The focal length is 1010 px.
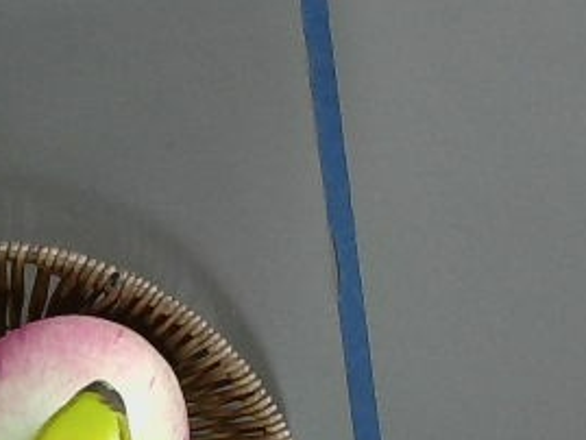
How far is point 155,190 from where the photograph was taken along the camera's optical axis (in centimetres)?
38.0

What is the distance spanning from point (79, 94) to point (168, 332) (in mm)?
99

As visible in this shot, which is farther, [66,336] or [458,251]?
[458,251]

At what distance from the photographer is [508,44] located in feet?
1.305

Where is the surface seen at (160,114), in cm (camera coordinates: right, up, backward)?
(-5.0, 4.0, -37.9)

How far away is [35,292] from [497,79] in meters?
0.193

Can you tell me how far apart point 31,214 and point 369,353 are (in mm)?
140

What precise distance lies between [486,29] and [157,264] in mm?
155

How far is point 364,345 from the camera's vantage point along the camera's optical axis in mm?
393

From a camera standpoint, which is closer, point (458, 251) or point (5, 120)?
point (5, 120)

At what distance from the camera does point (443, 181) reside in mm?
396

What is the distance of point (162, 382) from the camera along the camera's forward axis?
0.324m

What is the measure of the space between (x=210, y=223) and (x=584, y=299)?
0.486 ft

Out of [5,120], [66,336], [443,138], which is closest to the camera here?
[66,336]

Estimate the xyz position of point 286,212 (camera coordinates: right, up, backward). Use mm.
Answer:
(-3, 3, -387)

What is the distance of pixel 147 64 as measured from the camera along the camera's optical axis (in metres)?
0.378

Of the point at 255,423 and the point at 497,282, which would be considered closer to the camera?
the point at 255,423

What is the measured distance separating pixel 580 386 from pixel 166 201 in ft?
0.576

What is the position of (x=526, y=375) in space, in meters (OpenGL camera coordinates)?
(0.089, -0.060, -0.402)

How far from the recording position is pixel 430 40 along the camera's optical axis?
39.3 centimetres

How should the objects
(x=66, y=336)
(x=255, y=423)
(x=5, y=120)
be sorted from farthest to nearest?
(x=5, y=120) → (x=255, y=423) → (x=66, y=336)

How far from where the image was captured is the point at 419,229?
39.5 centimetres

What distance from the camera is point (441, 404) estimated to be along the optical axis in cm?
39.8
